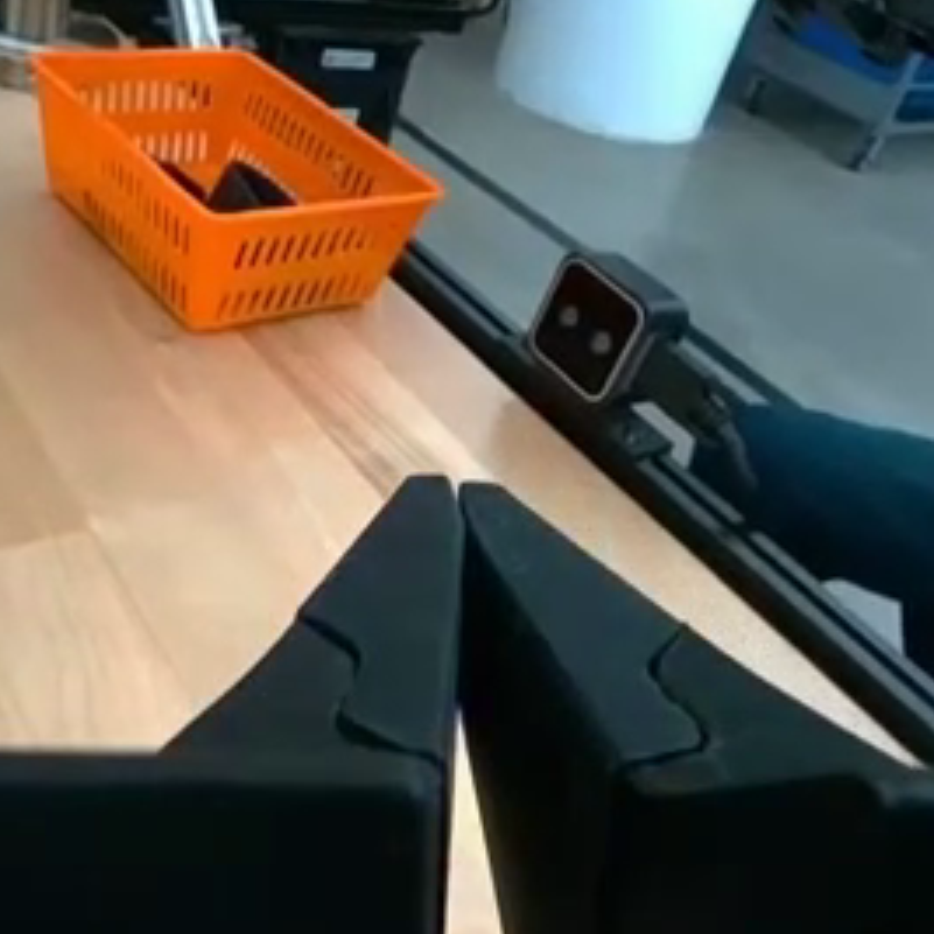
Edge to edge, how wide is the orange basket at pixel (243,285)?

roughly 17.9 cm

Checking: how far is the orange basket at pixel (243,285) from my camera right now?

roughly 44.4 cm

